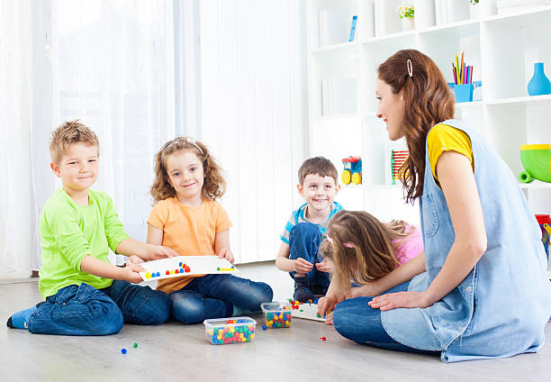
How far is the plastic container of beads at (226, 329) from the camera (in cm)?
173.9
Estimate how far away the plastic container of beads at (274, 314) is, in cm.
192.9
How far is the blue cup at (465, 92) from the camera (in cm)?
292.0
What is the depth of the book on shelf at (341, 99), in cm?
362.3
